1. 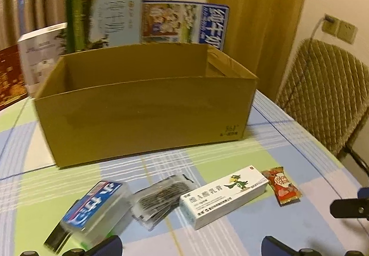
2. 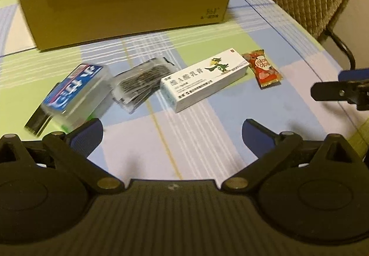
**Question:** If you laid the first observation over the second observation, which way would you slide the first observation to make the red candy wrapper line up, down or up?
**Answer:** up

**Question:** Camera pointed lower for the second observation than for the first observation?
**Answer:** yes

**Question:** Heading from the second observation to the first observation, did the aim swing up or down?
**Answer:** up

